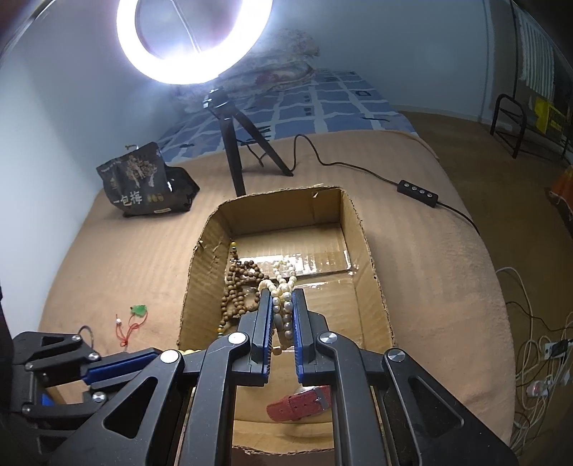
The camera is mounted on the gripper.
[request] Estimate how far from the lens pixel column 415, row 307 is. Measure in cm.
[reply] 20.1 cm.
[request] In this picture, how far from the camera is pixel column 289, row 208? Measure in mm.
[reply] 277 mm.
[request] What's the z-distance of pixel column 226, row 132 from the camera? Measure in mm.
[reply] 295 mm.
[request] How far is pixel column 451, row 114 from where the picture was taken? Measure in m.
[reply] 1.122 m.
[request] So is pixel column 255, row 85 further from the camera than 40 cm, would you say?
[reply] Yes.
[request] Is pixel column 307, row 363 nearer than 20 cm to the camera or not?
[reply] Yes.
